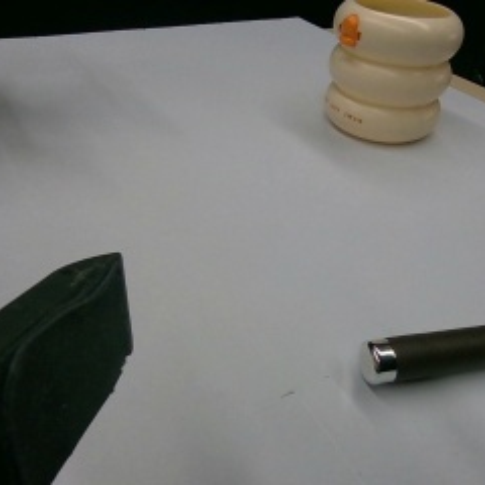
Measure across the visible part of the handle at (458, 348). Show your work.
Actual span ≈ 1.6 cm
Opposite edges: (456, 330), (461, 368)
Apparent span = √((461 − 456)² + (368 − 330)²) = 38 px
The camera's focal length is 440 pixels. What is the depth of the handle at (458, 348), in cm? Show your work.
Depth = focal length × actual span / apparent span = 440 × 1.6 / 38 = 18.5 cm
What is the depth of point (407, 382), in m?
0.196
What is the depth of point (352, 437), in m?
0.175
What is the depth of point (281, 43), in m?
0.570
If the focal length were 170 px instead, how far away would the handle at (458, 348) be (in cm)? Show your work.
Depth = focal length × actual span / apparent span = 170 × 1.6 / 38 = 7.2 cm
